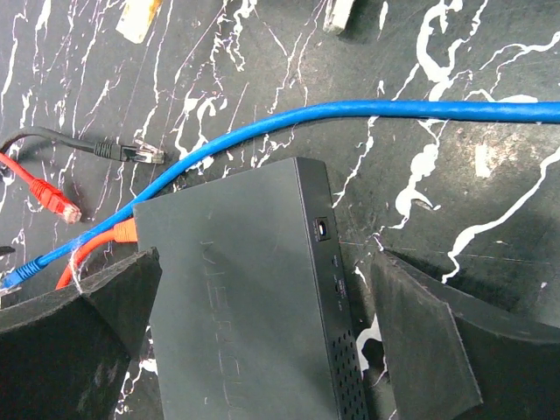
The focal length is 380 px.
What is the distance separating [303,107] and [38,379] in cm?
13.7

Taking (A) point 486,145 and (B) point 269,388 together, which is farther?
(B) point 269,388

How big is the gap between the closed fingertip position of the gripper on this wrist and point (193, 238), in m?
0.04

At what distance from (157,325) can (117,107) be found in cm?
14.0

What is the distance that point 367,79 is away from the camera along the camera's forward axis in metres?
0.15

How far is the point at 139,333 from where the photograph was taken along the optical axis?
128mm

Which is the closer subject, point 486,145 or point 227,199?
point 486,145

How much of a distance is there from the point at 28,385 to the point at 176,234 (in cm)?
10.9

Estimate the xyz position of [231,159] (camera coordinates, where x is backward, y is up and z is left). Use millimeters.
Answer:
(-192, 25, 24)

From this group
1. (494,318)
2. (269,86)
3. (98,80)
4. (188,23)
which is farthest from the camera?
(98,80)

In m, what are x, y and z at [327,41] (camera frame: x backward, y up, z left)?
(-0.162, 0.072, -0.020)

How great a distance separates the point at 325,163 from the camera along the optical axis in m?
0.16

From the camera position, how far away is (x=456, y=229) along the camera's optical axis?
13.7 centimetres

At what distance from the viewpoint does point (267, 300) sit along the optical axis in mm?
151

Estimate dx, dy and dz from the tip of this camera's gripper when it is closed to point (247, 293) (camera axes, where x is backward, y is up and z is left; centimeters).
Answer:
(-0.8, -1.5, 0.7)

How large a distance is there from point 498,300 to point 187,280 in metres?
0.13

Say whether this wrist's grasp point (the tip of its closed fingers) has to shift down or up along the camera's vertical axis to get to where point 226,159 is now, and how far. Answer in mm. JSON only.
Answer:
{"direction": "up", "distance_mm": 45}

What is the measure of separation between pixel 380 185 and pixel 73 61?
23.8 centimetres

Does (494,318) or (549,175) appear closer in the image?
(494,318)

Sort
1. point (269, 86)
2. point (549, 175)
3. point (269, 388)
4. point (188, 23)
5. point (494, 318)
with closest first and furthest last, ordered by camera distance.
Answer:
point (494, 318) < point (549, 175) < point (269, 388) < point (269, 86) < point (188, 23)

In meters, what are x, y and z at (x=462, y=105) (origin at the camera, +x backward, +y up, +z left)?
(-0.131, 0.036, -0.064)

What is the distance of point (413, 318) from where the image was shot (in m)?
0.10

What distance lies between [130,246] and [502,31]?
0.717 ft

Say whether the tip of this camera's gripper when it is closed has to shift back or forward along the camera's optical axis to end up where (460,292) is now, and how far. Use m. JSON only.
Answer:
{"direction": "back", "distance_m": 0.051}

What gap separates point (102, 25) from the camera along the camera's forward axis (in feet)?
0.81

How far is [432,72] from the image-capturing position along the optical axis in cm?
14.0

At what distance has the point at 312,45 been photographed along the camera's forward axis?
0.17 m
